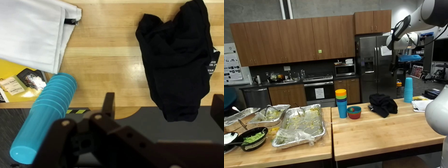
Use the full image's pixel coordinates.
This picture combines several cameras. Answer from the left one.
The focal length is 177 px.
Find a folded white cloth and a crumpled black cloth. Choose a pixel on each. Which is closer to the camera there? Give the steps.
Folded white cloth: at (22, 28), depth ≈ 39.8 cm
Crumpled black cloth: at (177, 66), depth ≈ 35.7 cm
Comparison: 35.7 < 39.8
Closer to the camera: crumpled black cloth
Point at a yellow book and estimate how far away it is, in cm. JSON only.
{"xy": [18, 81], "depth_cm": 48.7}
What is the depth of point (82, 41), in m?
0.449
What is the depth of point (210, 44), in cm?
42.1
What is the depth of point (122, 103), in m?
0.558
